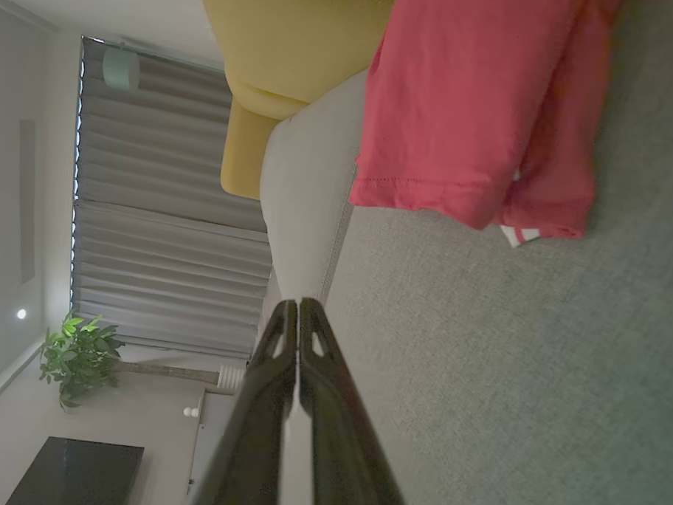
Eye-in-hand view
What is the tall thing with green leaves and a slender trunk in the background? A potted plant
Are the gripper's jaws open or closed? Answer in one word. Closed
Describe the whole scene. The view, turned on its side, looks past a dark gripper over a grey upholstered surface with a folded red cloth item and yellow cushion-like pieces. In the background are long grey curtains, a leafy potted plant, a dark rectangular panel and pale walls.
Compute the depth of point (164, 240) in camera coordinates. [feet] Roughly 11.9 feet.
